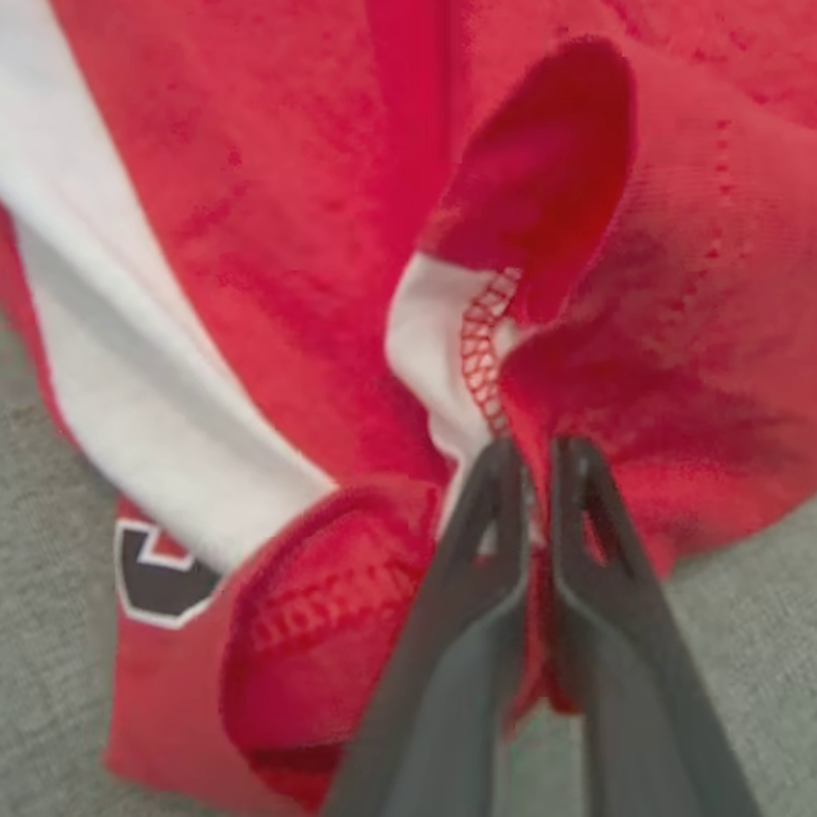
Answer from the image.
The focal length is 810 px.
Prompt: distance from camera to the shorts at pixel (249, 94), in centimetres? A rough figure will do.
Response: Somewhere near 11 cm.

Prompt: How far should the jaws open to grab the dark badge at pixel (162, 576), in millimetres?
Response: 13 mm, roughly.

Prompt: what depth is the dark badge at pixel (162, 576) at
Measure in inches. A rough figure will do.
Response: The camera is 4 in from the dark badge at pixel (162, 576).

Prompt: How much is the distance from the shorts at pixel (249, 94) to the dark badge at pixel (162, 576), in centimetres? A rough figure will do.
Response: The distance is about 7 cm.

